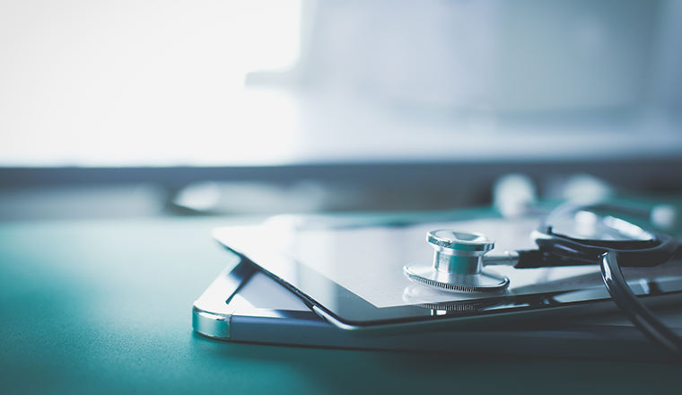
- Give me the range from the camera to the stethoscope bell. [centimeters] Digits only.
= 27.8
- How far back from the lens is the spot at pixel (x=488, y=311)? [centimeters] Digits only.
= 24.9
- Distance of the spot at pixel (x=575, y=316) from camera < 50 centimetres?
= Yes
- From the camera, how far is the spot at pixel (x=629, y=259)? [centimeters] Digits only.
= 26.9
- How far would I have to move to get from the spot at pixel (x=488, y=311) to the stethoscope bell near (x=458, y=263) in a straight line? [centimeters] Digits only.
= 3.3
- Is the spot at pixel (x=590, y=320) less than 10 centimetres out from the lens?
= No
